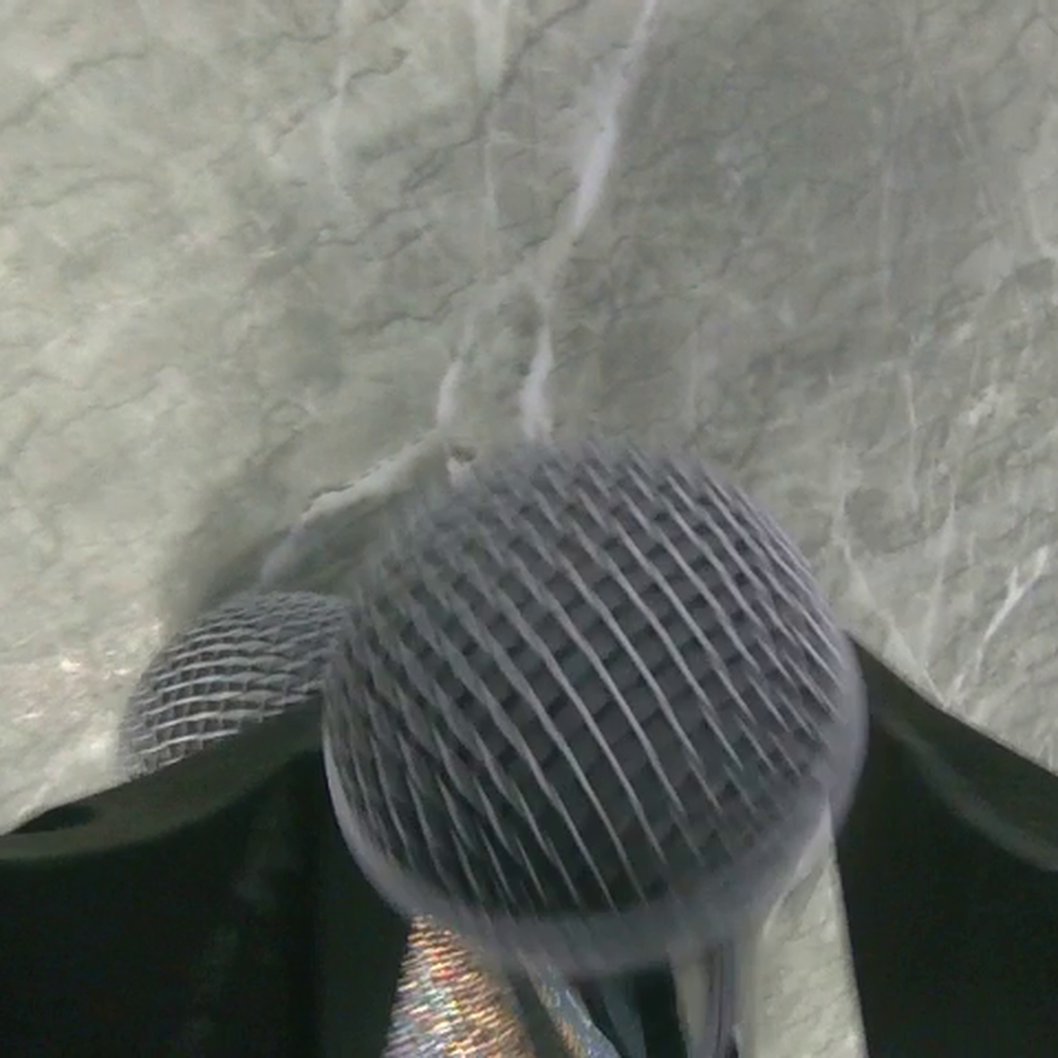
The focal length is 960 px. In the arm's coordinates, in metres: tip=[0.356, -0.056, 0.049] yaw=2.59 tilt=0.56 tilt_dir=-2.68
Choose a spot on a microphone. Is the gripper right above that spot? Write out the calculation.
Microphone: pixel (596, 706)
Going straight down, the gripper lands at: (632, 644)
Gap right in the image ≈ -0.014 m
Gap up in the image ≈ 0.013 m (measured parallel to the ground, though from here the point appears below the landing spot)
Image right, in the arm's axes = (cos(yaw), sin(yaw)) = (cos(2.59), sin(2.59)) = (-0.852, 0.524)
Image up, in the arm's axes = (-sin(yaw), cos(yaw)) = (-0.524, -0.852)
Move = gap right × image right + gap up × image up = -0.014 × (-0.852, 0.524) + 0.013 × (-0.524, -0.852) = (0.005, -0.018) m
Goal = tip + move = (0.356, -0.056) + (0.005, -0.018) = (0.361, -0.074) m
Distance to move = √(0.005² + (-0.018)²) = 0.019 m
Lined up (within 0.02 m)? 0.019 < 0.02, so yes
